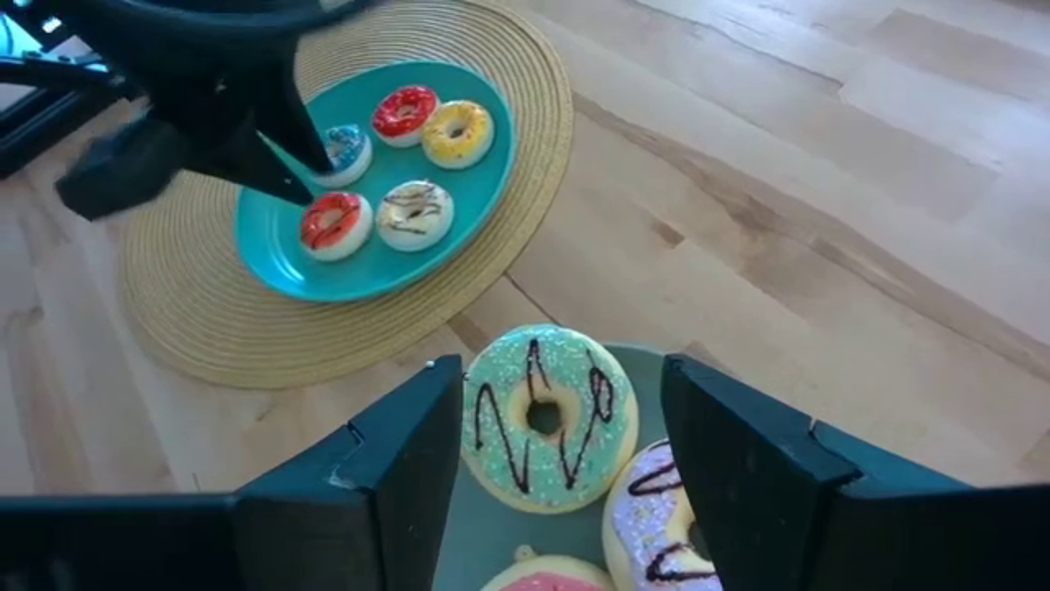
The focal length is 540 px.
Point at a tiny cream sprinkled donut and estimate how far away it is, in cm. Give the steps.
Position in the image: (461, 128)
Opposite edges: (424, 134), (493, 134)
Apparent span = 493 - 424 = 69 px
Physical span ≈ 4.7 cm
Distance = focal length * physical span / apparent span = 540 * 4.7 / 69 = 36.8 cm
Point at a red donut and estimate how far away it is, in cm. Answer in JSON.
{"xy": [410, 104], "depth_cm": 38.3}
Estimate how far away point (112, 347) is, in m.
0.38
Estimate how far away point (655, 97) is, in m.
0.35
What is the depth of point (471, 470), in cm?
23.9
